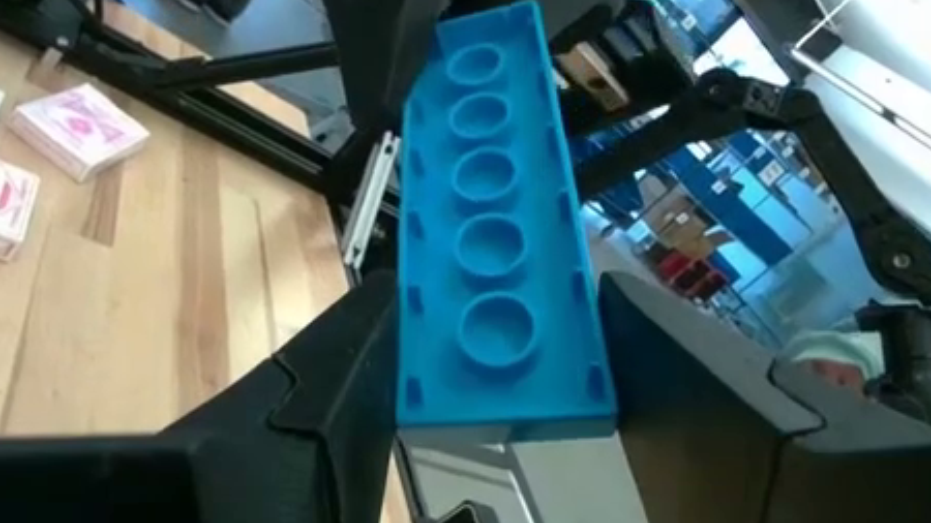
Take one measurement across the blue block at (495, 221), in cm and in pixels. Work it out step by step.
True size ≈ 3.2 cm
Opposite edges: (400, 221), (580, 221)
Size in the image = 580 - 400 = 180 px
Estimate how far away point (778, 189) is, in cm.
478.1
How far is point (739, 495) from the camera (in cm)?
6.5
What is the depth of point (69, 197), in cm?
47.4
